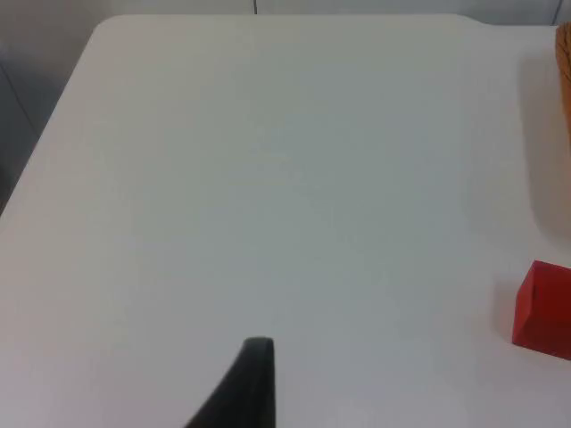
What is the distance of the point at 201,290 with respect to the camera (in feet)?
1.510

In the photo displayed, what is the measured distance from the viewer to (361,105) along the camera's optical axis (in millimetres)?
609

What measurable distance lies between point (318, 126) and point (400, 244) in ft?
0.572

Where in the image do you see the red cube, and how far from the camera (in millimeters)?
[542,308], 388 millimeters

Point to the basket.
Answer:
(564, 54)

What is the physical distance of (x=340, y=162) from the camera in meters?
0.554

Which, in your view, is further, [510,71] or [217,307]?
[510,71]

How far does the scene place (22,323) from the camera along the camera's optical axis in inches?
17.44

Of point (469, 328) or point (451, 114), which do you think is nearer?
point (469, 328)

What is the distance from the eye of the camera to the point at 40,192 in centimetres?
53.6

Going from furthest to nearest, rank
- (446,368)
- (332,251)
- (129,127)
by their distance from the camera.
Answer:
(129,127) → (332,251) → (446,368)

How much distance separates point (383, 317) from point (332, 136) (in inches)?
8.62

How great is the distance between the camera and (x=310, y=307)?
449mm

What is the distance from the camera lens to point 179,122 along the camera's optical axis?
598 mm

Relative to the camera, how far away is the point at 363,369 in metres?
0.414

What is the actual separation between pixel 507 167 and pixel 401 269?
0.556 feet

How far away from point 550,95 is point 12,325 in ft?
1.910

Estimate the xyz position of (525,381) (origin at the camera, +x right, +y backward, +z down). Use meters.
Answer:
(0.174, -0.406, 0.116)

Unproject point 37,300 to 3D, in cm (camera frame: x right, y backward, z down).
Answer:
(-20.8, -45.6, 6.3)
